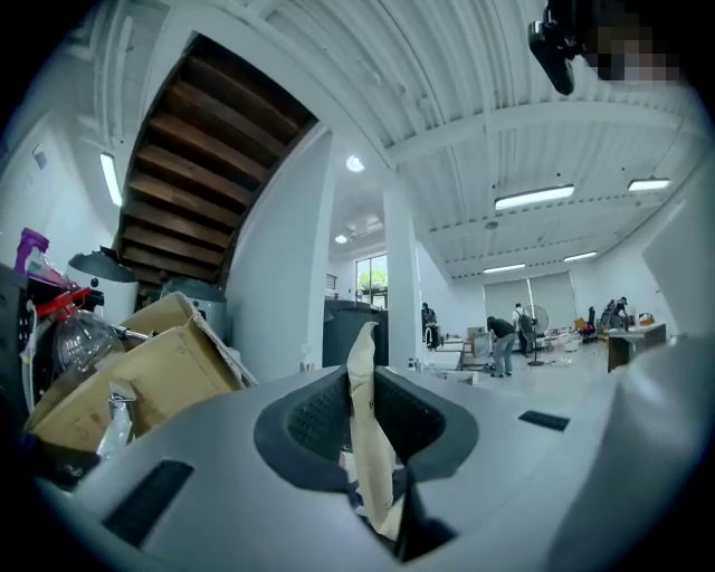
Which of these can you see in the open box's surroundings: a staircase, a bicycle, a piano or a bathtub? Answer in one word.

Staircase

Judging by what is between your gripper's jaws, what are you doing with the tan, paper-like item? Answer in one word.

Holding

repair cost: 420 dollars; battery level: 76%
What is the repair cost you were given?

420 dollars

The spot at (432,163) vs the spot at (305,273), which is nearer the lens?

spot at (305,273)

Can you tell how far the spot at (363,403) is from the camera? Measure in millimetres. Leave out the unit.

94

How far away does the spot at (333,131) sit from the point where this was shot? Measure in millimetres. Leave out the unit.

1073

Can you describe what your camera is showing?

My gripper is holding a crumpled tan, paper-like item in a large white-walled room, with a cardboard box to the left, the underside of wooden stairs above it, and people and a standing fan in the background.

